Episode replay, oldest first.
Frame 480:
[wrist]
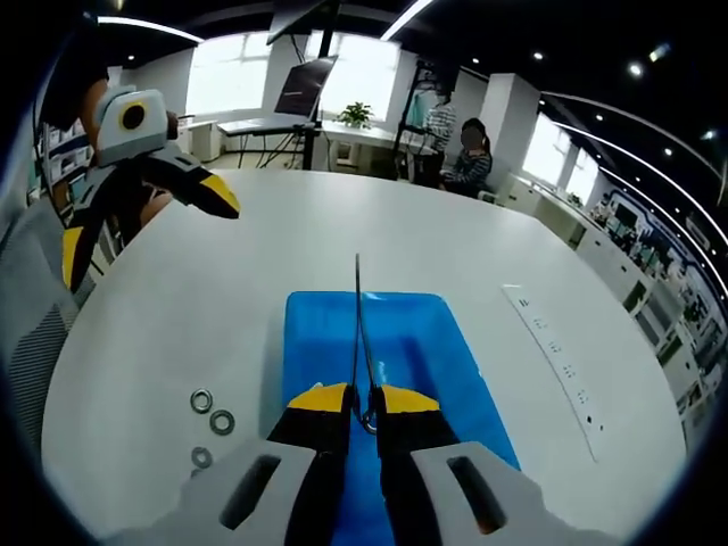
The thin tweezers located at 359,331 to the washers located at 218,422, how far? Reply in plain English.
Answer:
My estimate is 5.1 inches.
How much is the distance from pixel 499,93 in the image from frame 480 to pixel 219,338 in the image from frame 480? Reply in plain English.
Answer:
Around 182.0 inches, point to point.
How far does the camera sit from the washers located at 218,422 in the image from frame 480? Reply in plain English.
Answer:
Estimated at 4.7 inches.
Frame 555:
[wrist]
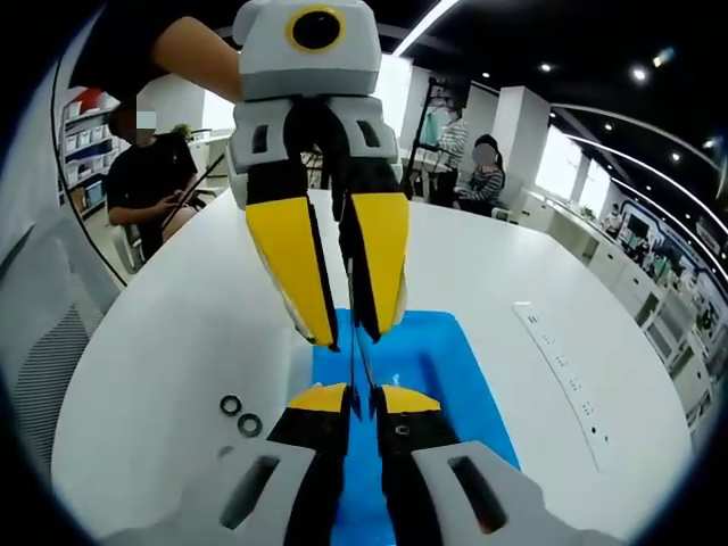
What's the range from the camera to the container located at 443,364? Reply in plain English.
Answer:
It's roughly 7.7 inches from the lens.
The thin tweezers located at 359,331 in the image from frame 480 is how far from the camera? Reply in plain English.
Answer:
About 7.4 inches from the camera.
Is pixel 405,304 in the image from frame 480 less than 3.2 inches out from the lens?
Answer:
No.
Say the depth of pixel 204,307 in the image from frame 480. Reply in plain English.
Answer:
That's 7.6 inches.
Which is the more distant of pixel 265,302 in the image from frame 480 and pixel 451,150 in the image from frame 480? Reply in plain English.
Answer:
I think pixel 451,150 in the image from frame 480.
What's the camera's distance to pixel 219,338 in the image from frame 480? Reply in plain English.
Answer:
Pixel 219,338 in the image from frame 480 sits about 6.8 inches away.
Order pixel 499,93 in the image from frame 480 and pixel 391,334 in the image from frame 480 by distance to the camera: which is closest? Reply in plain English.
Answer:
Should be pixel 391,334 in the image from frame 480.
